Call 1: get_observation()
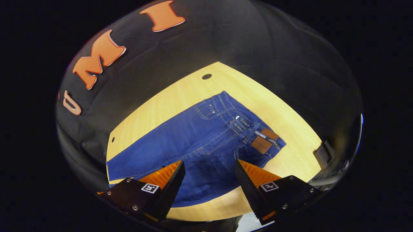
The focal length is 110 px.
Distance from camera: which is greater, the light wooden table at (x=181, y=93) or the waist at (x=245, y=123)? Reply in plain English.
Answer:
It's the light wooden table.
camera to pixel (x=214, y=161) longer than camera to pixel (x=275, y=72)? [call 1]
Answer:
no
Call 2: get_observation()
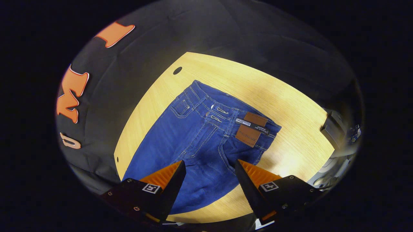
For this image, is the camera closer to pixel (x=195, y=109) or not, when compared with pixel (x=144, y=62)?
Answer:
yes
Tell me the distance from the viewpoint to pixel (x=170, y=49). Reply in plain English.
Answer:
35.6 centimetres, roughly.
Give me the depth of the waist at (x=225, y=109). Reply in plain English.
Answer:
It's roughly 18.9 centimetres from the lens.
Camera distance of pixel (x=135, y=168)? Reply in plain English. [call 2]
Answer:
Approximately 29.8 centimetres.
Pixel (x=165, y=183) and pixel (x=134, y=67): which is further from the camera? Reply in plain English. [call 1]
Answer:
Pixel (x=134, y=67) is farther.
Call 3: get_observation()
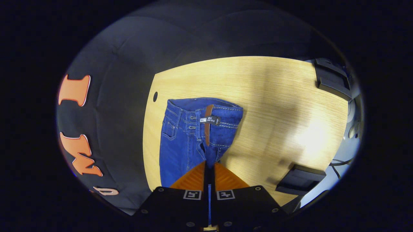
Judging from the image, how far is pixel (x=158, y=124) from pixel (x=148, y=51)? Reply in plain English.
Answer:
Just about 41.9 centimetres.
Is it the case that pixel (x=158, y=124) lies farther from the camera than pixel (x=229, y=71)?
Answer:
yes
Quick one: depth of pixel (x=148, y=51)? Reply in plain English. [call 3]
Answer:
33.5 centimetres, roughly.
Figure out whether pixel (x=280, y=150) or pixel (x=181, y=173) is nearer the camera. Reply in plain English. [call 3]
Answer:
Pixel (x=280, y=150) is closer to the camera.
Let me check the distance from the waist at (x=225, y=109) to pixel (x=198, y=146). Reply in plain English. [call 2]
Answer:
Estimated: 9.7 centimetres.
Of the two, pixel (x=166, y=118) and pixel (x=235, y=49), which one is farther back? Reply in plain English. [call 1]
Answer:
Pixel (x=235, y=49), by depth.
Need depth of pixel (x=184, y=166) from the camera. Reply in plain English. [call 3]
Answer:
Somewhere near 20.8 centimetres.
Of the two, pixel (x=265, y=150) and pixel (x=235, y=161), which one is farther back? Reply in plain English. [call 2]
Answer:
pixel (x=235, y=161)
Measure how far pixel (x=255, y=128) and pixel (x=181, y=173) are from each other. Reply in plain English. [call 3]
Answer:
Best guess: 21.2 centimetres.
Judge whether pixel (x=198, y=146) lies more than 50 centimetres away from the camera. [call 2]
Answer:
no
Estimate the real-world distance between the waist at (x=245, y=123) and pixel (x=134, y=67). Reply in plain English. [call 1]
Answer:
49.1 centimetres or so.
